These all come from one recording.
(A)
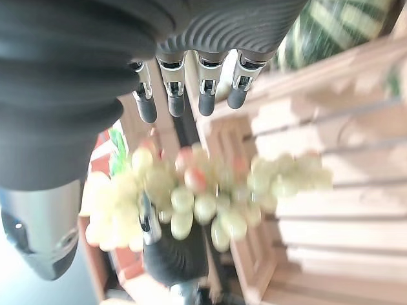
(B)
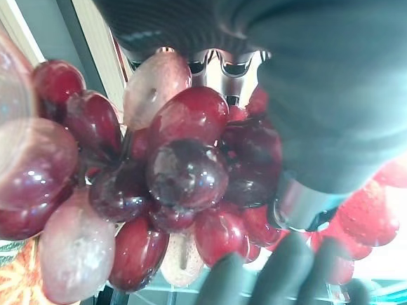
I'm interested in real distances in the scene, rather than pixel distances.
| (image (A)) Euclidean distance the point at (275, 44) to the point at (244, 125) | 455 millimetres |
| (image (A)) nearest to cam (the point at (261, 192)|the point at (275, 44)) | The point at (275, 44) |
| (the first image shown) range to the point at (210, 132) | 459 millimetres |
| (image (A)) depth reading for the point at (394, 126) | 385 millimetres |
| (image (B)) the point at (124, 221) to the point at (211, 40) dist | 61 millimetres |
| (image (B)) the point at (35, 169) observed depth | 66 millimetres |
